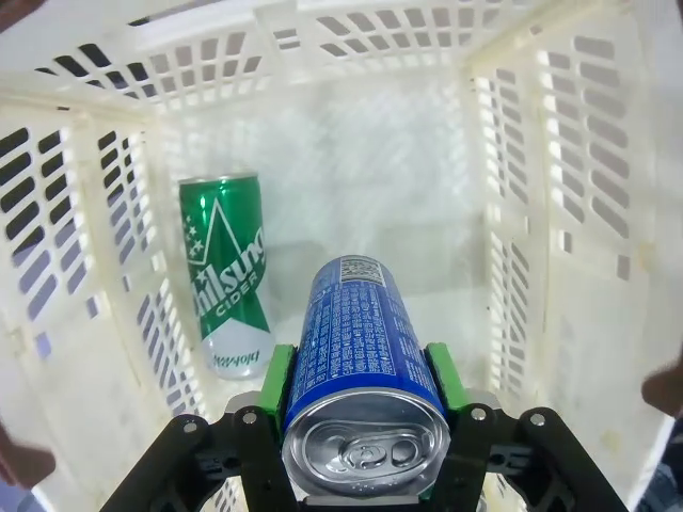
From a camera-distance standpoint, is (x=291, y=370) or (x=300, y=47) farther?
(x=300, y=47)

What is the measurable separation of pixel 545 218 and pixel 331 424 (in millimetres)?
150

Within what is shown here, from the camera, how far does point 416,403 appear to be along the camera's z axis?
100mm

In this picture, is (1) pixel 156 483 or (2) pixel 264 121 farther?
(2) pixel 264 121

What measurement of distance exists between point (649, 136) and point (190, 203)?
0.742 feet

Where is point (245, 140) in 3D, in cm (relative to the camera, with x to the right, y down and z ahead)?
(-6.4, -8.3, 25.0)

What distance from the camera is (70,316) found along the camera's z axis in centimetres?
14.8

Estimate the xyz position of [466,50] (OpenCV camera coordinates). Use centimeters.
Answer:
(7.5, -12.6, 19.8)

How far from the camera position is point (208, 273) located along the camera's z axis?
0.735 ft

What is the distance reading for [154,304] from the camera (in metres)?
0.235

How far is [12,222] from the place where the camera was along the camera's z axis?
0.374ft

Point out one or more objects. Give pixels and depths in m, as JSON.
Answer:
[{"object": "green can", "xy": [226, 272], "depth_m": 0.225}, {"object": "basket floor", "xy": [364, 192], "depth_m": 0.263}]

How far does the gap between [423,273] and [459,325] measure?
0.177 feet

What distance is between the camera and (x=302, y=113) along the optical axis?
0.246 meters

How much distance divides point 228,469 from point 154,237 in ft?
0.642

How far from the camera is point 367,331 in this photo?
5.12 inches

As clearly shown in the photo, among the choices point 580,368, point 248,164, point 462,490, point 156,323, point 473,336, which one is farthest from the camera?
point 473,336

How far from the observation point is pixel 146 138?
24.3 cm
